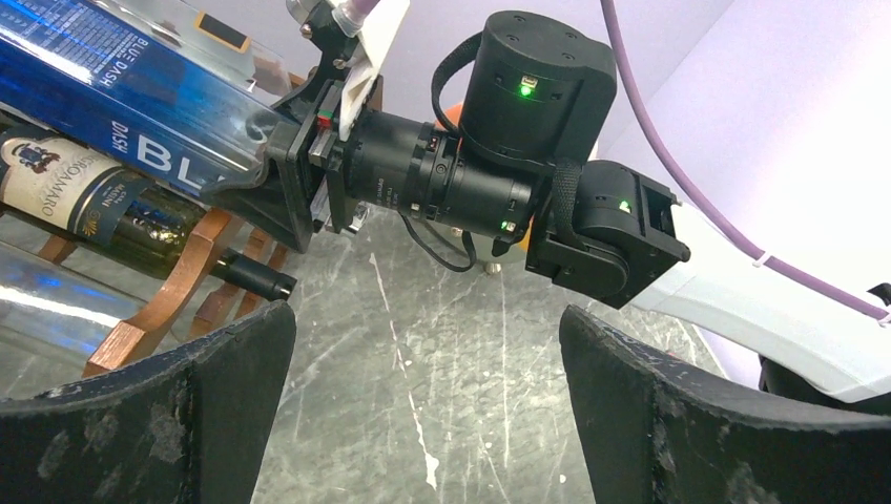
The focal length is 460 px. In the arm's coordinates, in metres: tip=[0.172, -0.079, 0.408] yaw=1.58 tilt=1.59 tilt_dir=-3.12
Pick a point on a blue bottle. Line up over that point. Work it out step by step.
Blue bottle: pixel (94, 79)
Going straight down, the gripper lands: below the picture
Offset right in the picture ≈ -0.178 m
Offset up in the picture ≈ 0.156 m
Picture right, in the arm's axes = (cos(yaw), sin(yaw)) = (cos(1.58), sin(1.58)) = (-0.009, 1.000)
Picture up, in the arm's axes = (-sin(yaw), cos(yaw)) = (-1.000, -0.009)
Move = offset right × picture right + offset up × picture up = -0.178 × (-0.009, 1.000) + 0.156 × (-1.000, -0.009) = (-0.154, -0.179) m
Goal = tip + move = (0.172, -0.079) + (-0.154, -0.179) = (0.018, -0.258) m
Distance to move = √((-0.154)² + (-0.179)²) = 0.236 m
Lined up to begin with (within 0.02 m)? 0.236 ≥ 0.02, so no
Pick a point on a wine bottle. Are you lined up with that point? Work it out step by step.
Wine bottle: pixel (66, 186)
Going straight down, the gripper lands: below the picture
Offset right in the picture ≈ -0.222 m
Offset up in the picture ≈ 0.177 m
Picture right, in the arm's axes = (cos(yaw), sin(yaw)) = (cos(1.58), sin(1.58)) = (-0.009, 1.000)
Picture up, in the arm's axes = (-sin(yaw), cos(yaw)) = (-1.000, -0.009)
Move = offset right × picture right + offset up × picture up = -0.222 × (-0.009, 1.000) + 0.177 × (-1.000, -0.009) = (-0.175, -0.224) m
Goal = tip + move = (0.172, -0.079) + (-0.175, -0.224) = (-0.003, -0.303) m
Distance to move = √((-0.175)² + (-0.224)²) = 0.284 m
Lined up (within 0.02 m)? 0.284 ≥ 0.02, so no
